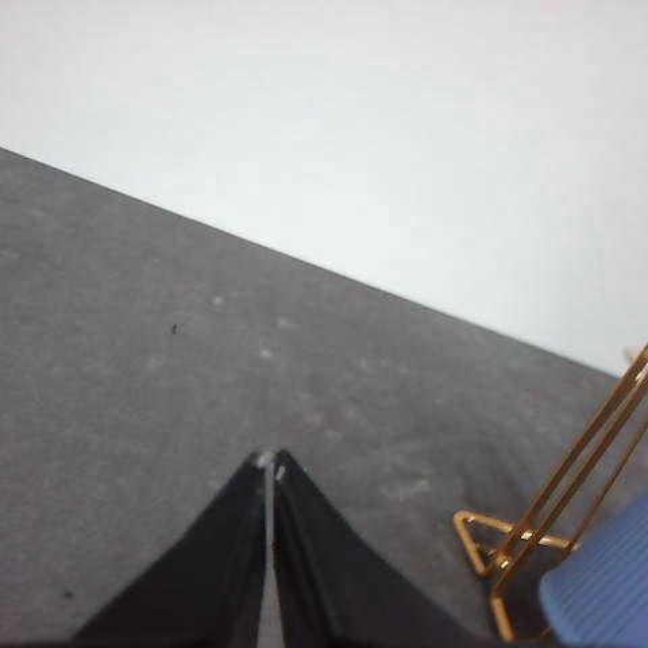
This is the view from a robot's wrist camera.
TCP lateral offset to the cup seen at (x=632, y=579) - Right by 15.3 centimetres.
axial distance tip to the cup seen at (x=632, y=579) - 10.2 centimetres.
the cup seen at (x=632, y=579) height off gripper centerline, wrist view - Down by 12.3 centimetres.
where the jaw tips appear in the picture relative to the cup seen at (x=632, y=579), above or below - Above.
